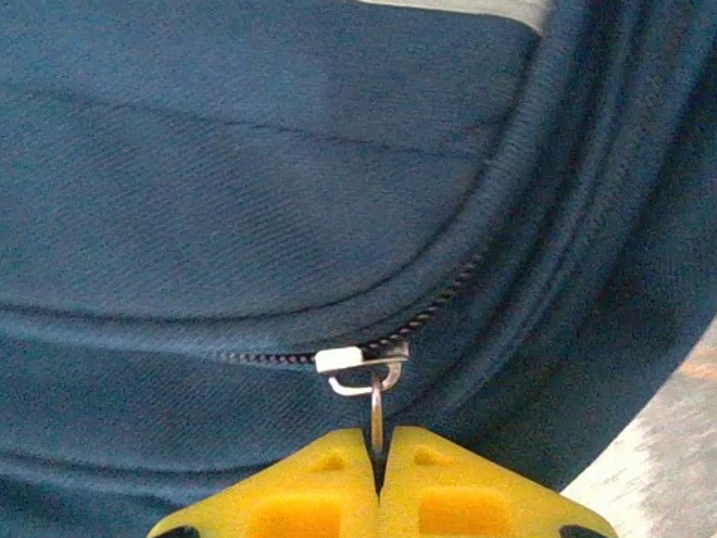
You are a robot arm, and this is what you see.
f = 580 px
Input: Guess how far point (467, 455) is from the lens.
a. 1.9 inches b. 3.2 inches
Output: b
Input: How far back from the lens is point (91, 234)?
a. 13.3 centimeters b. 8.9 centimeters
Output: b
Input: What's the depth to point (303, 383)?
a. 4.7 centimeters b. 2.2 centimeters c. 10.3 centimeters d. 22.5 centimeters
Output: c
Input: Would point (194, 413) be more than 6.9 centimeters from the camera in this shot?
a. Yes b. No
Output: a
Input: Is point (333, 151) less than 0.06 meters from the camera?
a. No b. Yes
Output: a
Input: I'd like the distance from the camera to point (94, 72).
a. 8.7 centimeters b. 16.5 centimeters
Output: a
